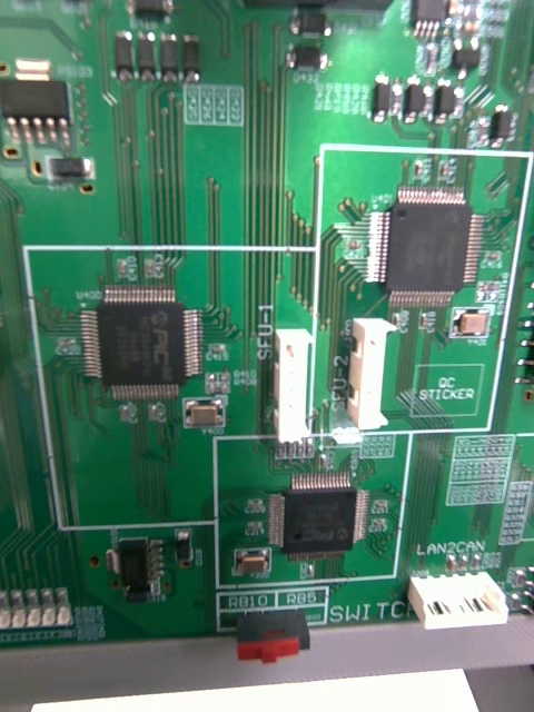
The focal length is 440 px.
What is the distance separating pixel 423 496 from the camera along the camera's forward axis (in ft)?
0.20

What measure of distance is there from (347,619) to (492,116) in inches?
2.82

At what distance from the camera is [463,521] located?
64mm

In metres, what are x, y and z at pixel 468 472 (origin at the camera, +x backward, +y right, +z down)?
(-0.062, 0.030, 0.016)

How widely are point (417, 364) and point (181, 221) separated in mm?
34

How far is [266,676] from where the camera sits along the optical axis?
0.07 metres

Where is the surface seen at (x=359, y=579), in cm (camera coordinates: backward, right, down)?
(-6.5, 1.5, 3.3)

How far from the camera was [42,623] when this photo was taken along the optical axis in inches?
2.43

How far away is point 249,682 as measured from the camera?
69mm

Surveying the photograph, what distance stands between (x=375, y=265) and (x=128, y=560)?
0.05m

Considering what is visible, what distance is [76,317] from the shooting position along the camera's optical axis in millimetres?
51

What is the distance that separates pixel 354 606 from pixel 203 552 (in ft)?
0.08

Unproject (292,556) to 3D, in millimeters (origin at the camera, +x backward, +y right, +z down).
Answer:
(-63, 5, 29)

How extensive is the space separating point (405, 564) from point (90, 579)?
0.151ft

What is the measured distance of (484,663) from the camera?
2.84 inches

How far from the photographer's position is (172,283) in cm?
5.1

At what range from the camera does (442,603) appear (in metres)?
0.06
